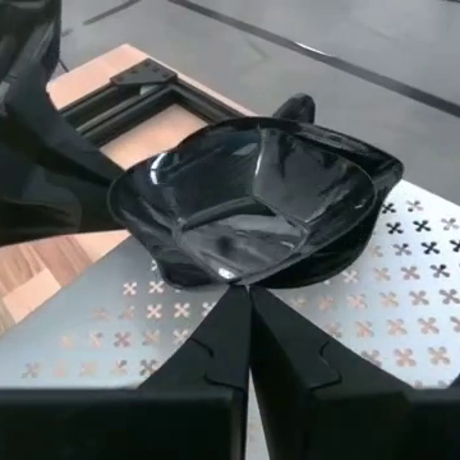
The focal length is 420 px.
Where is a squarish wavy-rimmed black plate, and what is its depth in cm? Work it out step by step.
Pixel: (245, 192)
Opposite edges: (109, 204), (381, 201)
Span in pixels = sqrt((381 - 109)^2 + (204 - 201)^2) = 272 px
Real span ≈ 10.3 cm
Distance = focal length * real span / span in pixels = 420 * 10.3 / 272 = 15.9 cm
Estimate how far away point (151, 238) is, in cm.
15.1
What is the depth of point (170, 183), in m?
0.17
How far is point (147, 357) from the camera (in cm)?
15.4
